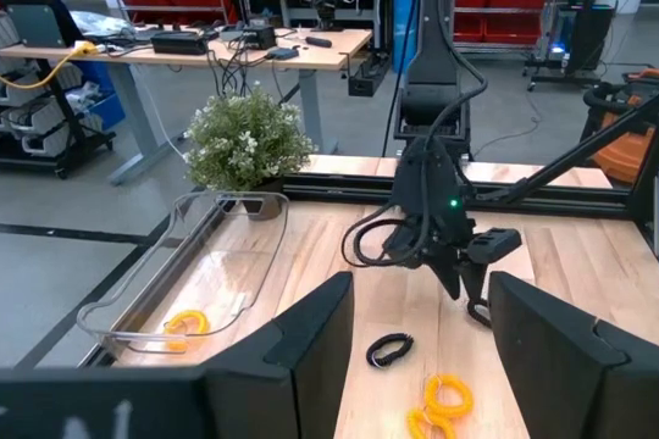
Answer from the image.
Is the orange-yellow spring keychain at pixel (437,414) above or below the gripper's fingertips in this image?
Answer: Below.
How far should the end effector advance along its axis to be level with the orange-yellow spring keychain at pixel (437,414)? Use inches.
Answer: 8.8 in.
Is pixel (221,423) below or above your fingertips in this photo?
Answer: Below.
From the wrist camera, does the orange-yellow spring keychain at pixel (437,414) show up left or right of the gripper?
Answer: Right.
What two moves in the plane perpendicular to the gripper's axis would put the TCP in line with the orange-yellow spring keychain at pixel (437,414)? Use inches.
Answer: 1.6 in to the right, 10.8 in down.
